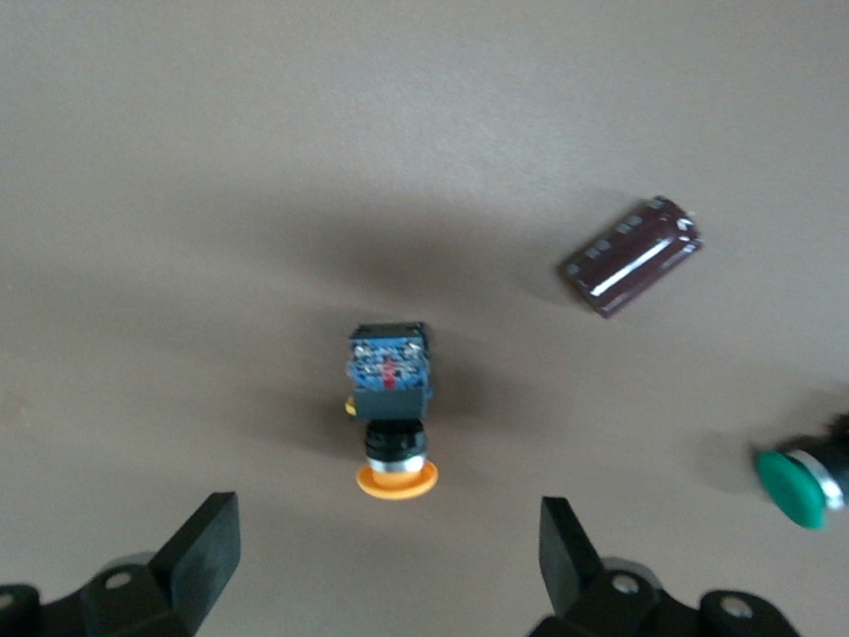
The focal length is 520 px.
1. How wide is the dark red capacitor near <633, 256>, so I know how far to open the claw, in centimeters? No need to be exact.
roughly 3cm
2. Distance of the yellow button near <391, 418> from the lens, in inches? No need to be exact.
About 9in from the camera.
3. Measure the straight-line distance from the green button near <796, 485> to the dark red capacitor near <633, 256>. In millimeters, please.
It comes to 138mm.
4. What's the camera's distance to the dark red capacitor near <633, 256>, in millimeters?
Roughly 215mm.
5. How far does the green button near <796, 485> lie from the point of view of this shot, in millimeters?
Looks like 239mm.
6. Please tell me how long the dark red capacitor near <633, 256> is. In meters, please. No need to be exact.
Best guess, 0.05m.
